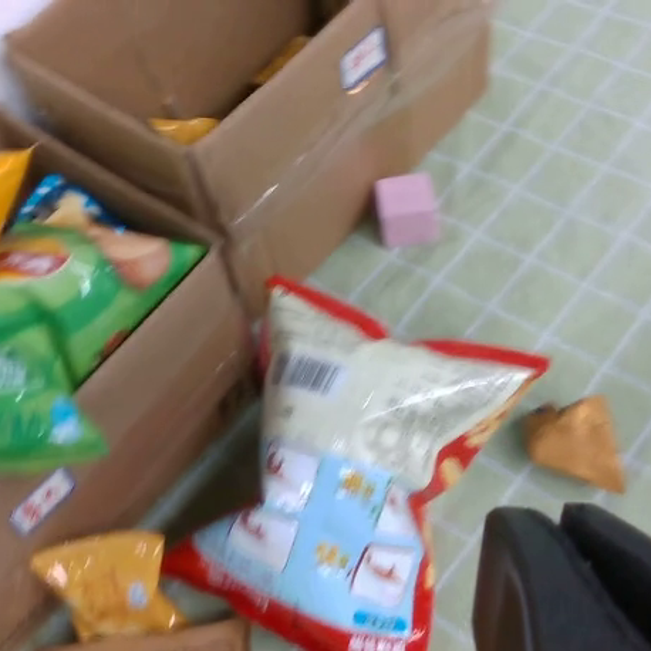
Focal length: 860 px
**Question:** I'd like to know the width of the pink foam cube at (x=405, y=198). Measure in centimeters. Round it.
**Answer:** 4 centimeters.

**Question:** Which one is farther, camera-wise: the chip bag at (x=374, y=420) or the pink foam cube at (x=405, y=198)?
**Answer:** The pink foam cube.

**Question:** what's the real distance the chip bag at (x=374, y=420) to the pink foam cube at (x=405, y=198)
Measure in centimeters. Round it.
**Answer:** 26 centimeters.

